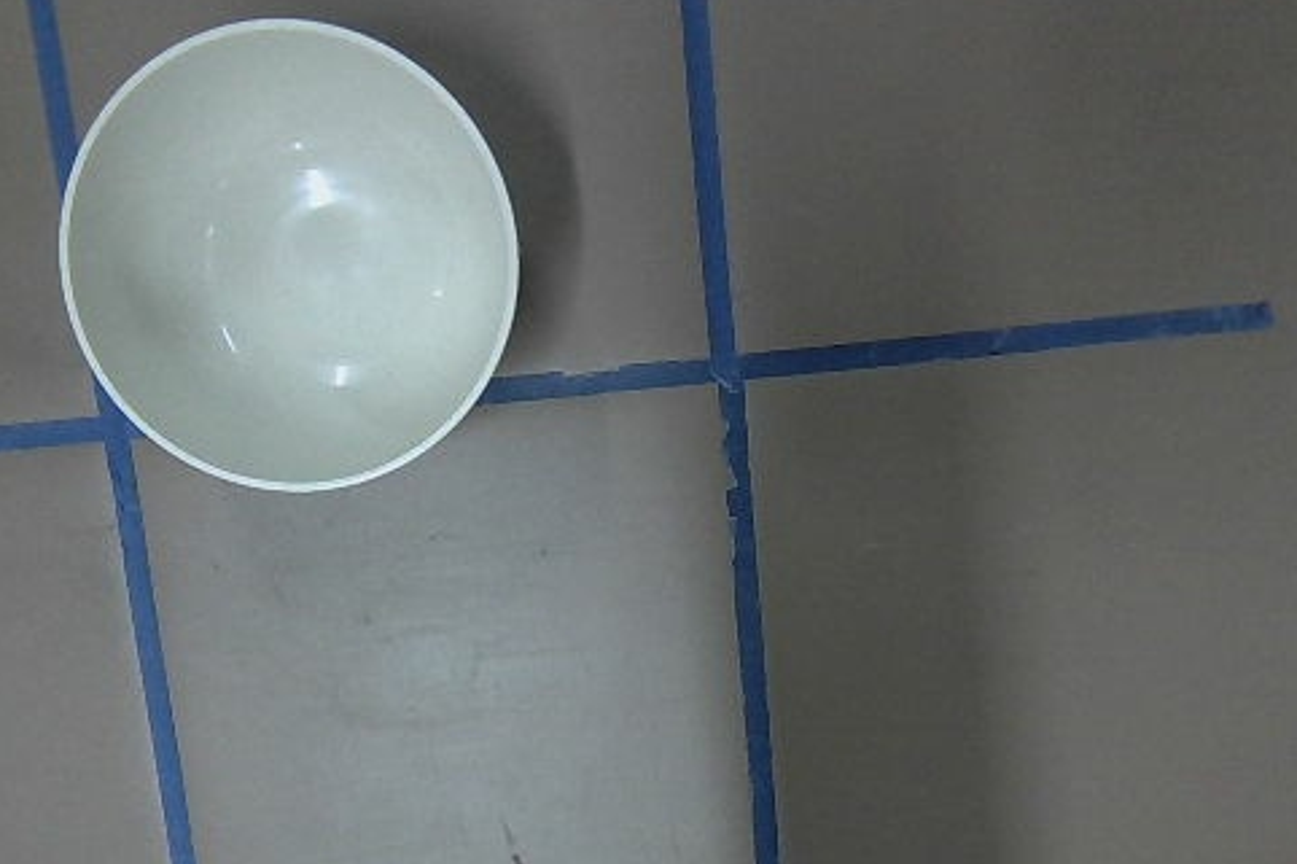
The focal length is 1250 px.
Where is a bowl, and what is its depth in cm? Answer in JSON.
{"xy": [286, 240], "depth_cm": 47.4}
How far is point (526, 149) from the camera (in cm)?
47.0
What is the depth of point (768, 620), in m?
0.497
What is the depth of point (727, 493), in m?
0.489
